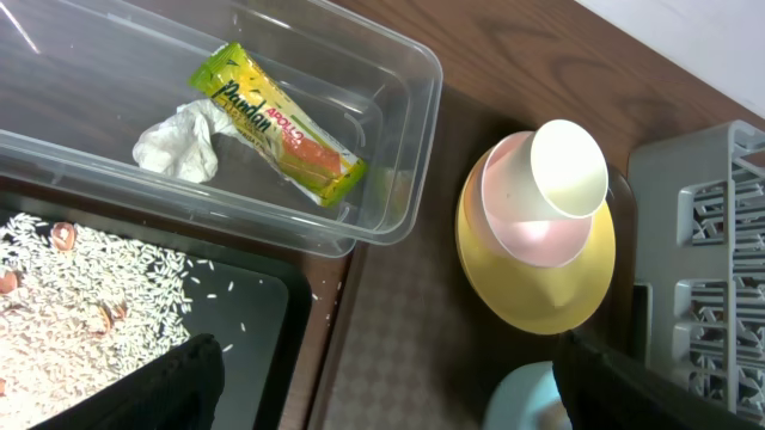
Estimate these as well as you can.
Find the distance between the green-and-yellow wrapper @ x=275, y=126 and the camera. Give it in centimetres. 29.0 centimetres.
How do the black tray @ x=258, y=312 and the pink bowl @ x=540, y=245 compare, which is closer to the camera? The black tray.
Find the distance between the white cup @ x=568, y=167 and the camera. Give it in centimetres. 30.6 centimetres.
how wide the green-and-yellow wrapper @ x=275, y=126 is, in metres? 0.044 metres.
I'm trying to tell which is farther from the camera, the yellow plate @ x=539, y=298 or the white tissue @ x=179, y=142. The yellow plate.
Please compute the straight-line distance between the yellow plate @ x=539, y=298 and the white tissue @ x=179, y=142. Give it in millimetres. 328 millimetres.
